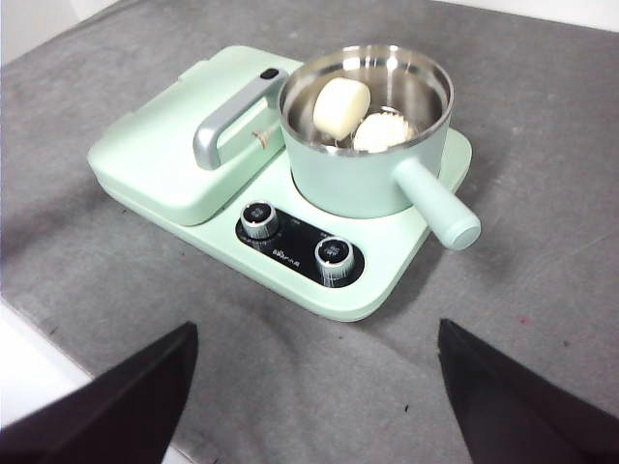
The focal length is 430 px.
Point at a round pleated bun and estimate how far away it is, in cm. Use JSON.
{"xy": [382, 132], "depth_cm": 41.3}
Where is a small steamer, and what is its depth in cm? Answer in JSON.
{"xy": [363, 179], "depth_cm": 36.8}
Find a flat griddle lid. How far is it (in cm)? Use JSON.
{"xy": [164, 155], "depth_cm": 44.3}
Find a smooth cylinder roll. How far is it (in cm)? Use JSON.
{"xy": [340, 106], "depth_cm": 41.6}
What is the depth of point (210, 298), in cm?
43.8
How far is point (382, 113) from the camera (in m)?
0.441
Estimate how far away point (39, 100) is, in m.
0.701
